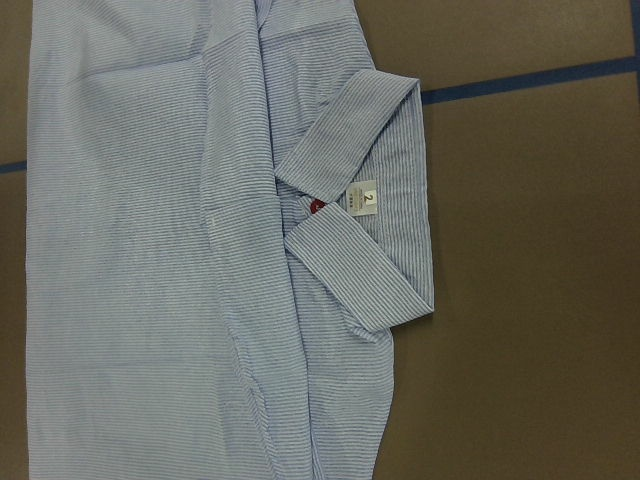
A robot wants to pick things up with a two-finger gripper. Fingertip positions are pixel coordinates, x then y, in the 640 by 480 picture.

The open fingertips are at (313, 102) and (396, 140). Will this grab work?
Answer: Yes

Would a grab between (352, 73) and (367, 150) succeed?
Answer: No

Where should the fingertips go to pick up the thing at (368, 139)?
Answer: [[325, 76], [408, 133]]

